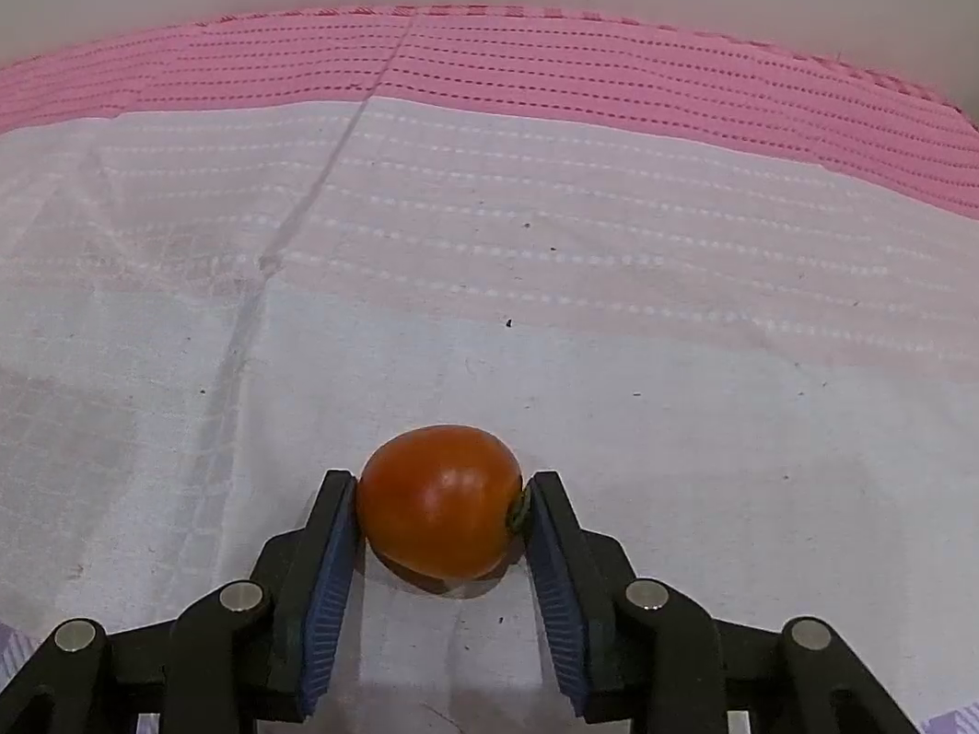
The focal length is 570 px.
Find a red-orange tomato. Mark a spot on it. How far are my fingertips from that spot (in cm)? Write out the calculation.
Where the fingertips would meet: at (444, 498), depth ≈ 12.9 cm
Red-orange tomato: at (439, 492), depth ≈ 10.4 cm
Forward = object depth − fingertip depth = 10.4 − 12.9 = -2.5 cm
Right of the fingertips ≈ -0.1 cm
Down from the fingertips ≈ -0.8 cm
Distance = √(forward² + right² + down²) = √((-2.5)² + (-0.1)² + (-0.8)²) = 2.6 cm
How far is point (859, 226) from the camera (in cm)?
20.1
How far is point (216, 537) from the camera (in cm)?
12.0
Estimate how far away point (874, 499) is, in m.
0.12
